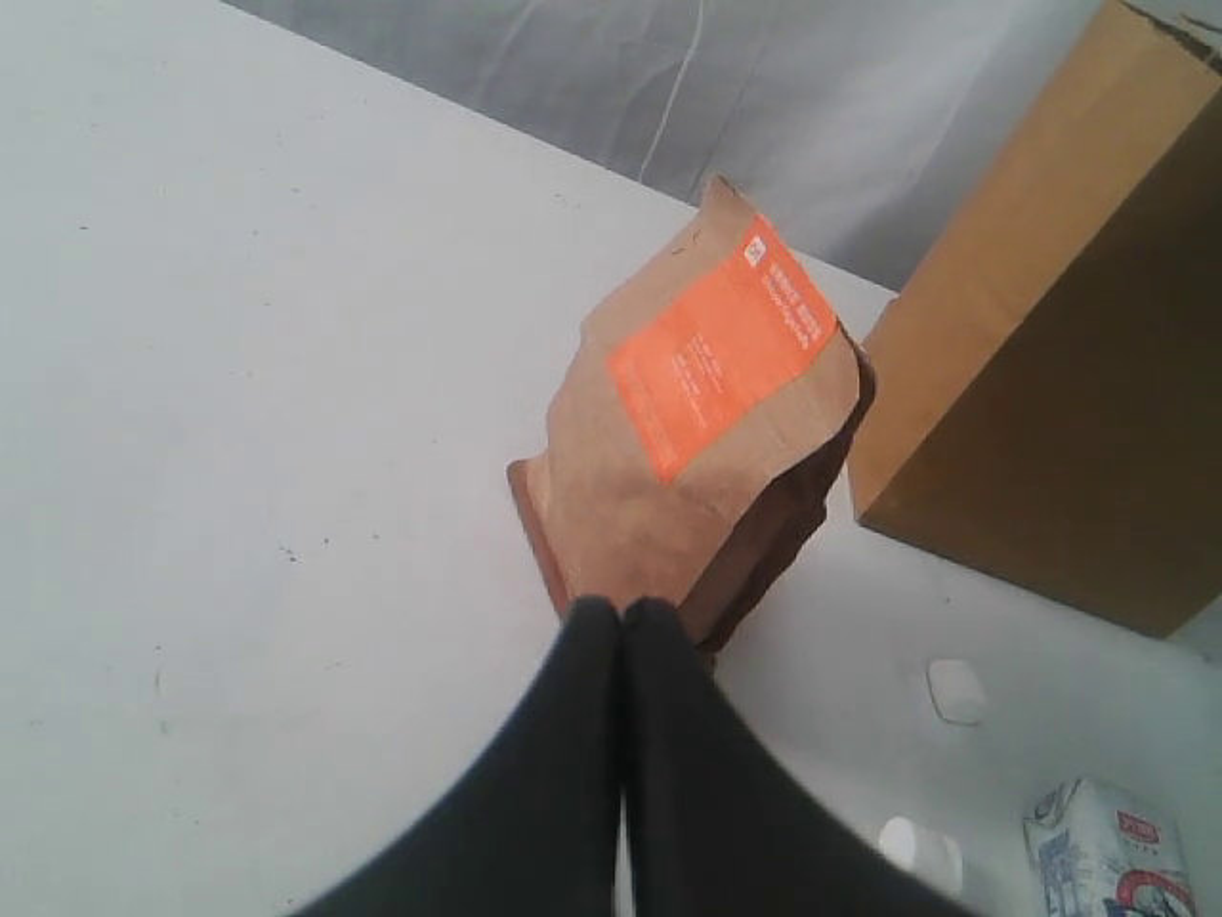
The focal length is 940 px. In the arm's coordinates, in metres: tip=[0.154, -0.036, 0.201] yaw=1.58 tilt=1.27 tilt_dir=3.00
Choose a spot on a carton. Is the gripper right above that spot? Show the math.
Carton: at (1117, 870)
Spot straight below the gripper: below the picture
Gap right in the picture: about 0.295 m
Gap up in the picture: about 0.099 m
Picture right, in the arm's axes = (cos(yaw), sin(yaw)) = (cos(1.58), sin(1.58)) = (-0.009, 1.000)
Picture up, in the arm's axes = (-sin(yaw), cos(yaw)) = (-1.000, -0.009)
Move = gap right * picture right + gap up * picture up = 0.295 * (-0.009, 1.000) + 0.099 * (-1.000, -0.009) = (-0.102, 0.294) m
Goal = tip + move = (0.154, -0.036) + (-0.102, 0.294) = (0.052, 0.258) m
Length of the move = sqrt((-0.102)^2 + 0.294^2) = 0.311 m
Lined up (within 0.02 m)? 0.311 >= 0.02, so no
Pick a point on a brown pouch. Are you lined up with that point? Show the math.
Brown pouch: at (697, 419)
Spot straight below the gripper: below the picture
Gap right in the picture: about 0.077 m
Gap up in the picture: about 0.187 m
Picture right, in the arm's axes = (cos(yaw), sin(yaw)) = (cos(1.58), sin(1.58)) = (-0.009, 1.000)
Picture up, in the arm's axes = (-sin(yaw), cos(yaw)) = (-1.000, -0.009)
Move = gap right * picture right + gap up * picture up = 0.077 * (-0.009, 1.000) + 0.187 * (-1.000, -0.009) = (-0.188, 0.075) m
Goal = tip + move = (0.154, -0.036) + (-0.188, 0.075) = (-0.034, 0.039) m
Length of the move = sqrt((-0.188)^2 + 0.075^2) = 0.202 m
Lined up (within 0.02 m)? 0.202 >= 0.02, so no
